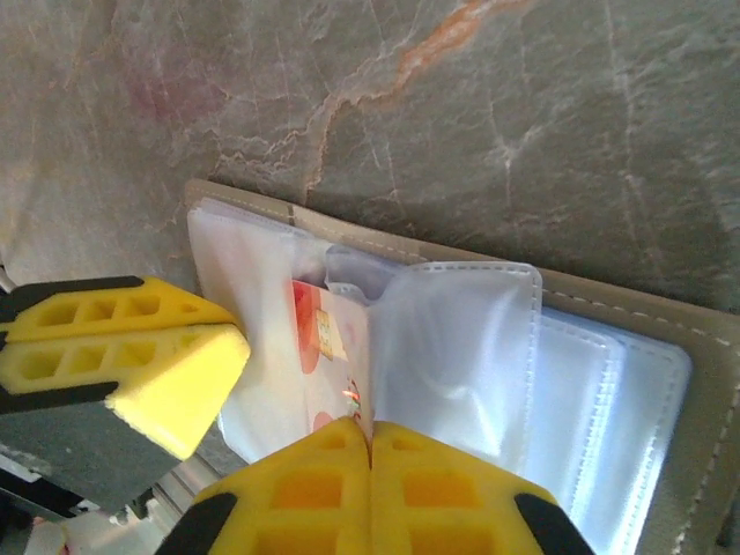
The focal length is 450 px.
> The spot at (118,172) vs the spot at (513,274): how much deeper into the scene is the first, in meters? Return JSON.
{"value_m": 0.123}
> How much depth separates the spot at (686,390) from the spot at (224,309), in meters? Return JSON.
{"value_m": 0.072}
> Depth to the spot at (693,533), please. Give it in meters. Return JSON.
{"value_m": 0.076}
